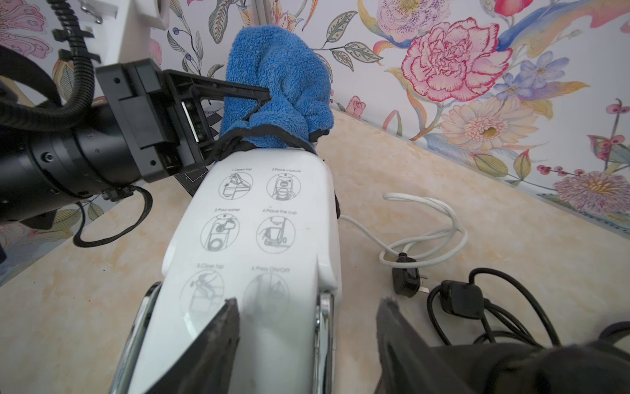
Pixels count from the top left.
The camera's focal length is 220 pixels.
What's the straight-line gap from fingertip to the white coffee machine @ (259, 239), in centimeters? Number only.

4.4

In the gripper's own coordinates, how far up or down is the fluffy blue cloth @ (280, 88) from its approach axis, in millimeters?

up: 76

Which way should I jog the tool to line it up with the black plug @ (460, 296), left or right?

right

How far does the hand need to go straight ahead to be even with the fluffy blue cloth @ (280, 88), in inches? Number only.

5.4

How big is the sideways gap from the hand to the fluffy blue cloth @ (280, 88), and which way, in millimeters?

left: 25

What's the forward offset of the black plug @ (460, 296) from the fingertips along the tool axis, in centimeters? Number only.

13.3

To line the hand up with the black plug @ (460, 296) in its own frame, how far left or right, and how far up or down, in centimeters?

right: 19.3, down: 15.1

